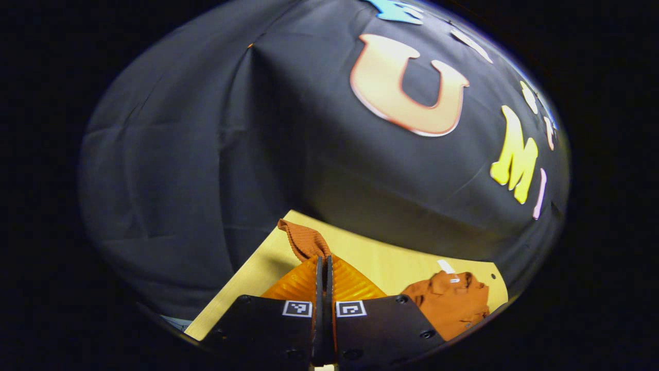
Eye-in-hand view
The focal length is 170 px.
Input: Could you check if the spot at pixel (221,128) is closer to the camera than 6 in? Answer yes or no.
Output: no
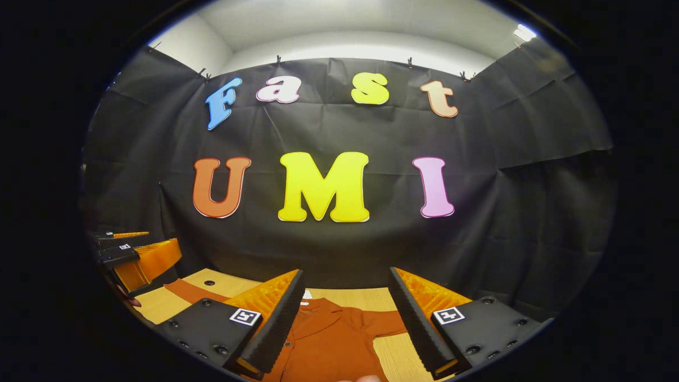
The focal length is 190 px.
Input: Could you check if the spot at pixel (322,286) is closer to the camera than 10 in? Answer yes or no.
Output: no
